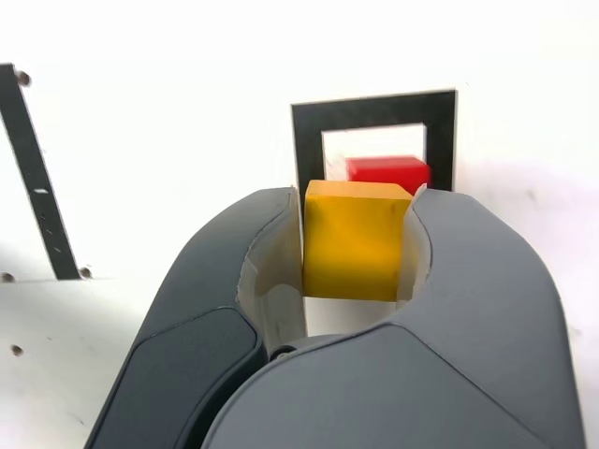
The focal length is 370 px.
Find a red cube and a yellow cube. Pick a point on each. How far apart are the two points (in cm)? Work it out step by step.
Red cube: pixel (408, 172), depth ≈ 19.5 cm
Yellow cube: pixel (352, 219), depth ≈ 12.4 cm
Gap in the image plane ≈ 4.8 cm
Depth gap = 19.5 - 12.4 = 7.1 cm
Total distance = sqrt(gap in the image plane^2 + depth gap^2) = sqrt(4.8^2 + 7.1^2) = 8.6 cm
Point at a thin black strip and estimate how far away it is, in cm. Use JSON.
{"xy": [17, 114], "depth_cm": 23.6}
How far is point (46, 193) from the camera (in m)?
0.25
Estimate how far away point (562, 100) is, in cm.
20.8
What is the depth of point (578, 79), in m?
0.20
